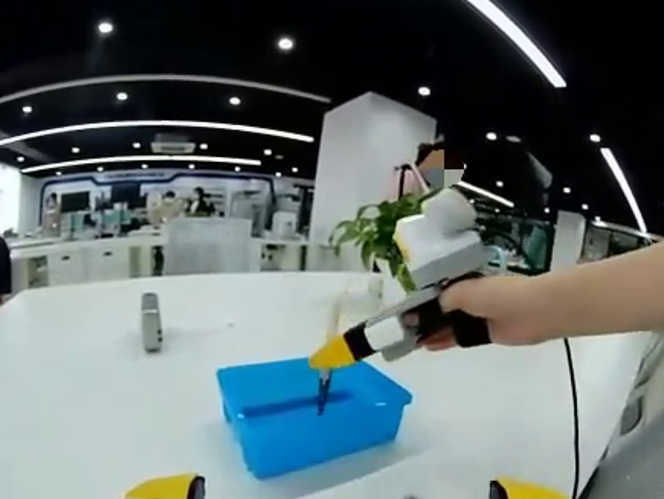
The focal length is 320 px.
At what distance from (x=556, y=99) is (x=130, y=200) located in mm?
5786

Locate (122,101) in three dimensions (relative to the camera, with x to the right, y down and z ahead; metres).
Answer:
(-2.748, -2.177, 3.338)

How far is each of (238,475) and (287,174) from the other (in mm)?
5161

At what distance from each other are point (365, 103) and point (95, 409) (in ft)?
11.658

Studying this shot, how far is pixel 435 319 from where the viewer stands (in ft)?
0.836

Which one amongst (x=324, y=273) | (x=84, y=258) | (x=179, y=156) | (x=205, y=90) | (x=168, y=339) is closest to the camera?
(x=168, y=339)

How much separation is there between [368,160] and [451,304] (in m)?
3.157

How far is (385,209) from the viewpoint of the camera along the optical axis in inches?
31.61

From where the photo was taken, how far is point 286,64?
10.078 feet

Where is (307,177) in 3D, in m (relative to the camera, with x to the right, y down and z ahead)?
(-0.400, -1.188, 5.195)

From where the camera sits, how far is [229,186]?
4.965 metres

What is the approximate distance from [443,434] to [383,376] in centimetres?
9.6

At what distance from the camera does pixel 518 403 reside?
36.5cm

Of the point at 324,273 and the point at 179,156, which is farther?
the point at 179,156

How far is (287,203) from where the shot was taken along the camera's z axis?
5.050 meters

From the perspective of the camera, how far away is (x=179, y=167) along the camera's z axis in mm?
4732

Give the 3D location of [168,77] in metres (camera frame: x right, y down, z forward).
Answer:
(-1.862, -2.126, 3.024)

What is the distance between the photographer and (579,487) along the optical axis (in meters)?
0.182

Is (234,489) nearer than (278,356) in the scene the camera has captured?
Yes

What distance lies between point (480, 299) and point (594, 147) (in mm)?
4209

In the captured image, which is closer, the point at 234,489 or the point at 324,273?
the point at 234,489

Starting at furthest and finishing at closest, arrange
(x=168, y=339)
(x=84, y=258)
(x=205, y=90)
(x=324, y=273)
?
(x=205, y=90), (x=84, y=258), (x=324, y=273), (x=168, y=339)

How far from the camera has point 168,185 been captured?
15.403 feet
